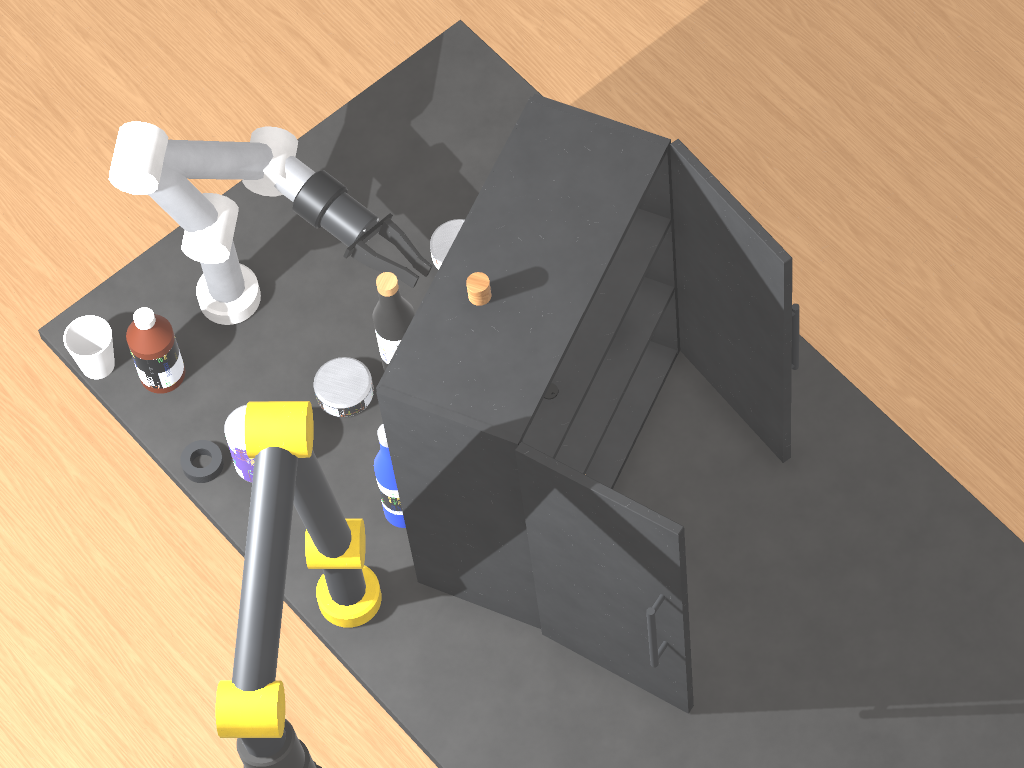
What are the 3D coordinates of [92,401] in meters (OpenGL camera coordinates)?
(-0.729, -0.030, -5.657)

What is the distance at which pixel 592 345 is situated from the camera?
4332 mm

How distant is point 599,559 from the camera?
419.3 cm

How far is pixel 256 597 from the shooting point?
3885 millimetres

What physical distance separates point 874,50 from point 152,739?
1812mm

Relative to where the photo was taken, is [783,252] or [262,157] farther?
[262,157]

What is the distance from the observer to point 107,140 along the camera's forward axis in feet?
19.43

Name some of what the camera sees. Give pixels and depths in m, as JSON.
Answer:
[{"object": "bottle", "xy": [155, 351], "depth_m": 4.670}, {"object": "can", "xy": [343, 387], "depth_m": 4.714}]

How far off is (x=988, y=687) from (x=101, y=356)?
1.36 metres

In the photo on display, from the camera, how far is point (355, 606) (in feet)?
14.89

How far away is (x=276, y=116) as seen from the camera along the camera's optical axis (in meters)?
5.92

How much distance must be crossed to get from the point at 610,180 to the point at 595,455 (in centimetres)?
55.1

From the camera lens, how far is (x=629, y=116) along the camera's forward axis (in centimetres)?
586.9

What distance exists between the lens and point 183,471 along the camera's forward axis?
4696 millimetres

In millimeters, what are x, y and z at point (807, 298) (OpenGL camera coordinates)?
(513, 149, -5657)

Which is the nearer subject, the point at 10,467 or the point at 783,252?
the point at 783,252

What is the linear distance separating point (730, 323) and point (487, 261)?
0.44 metres

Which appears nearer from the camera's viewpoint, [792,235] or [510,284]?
[510,284]
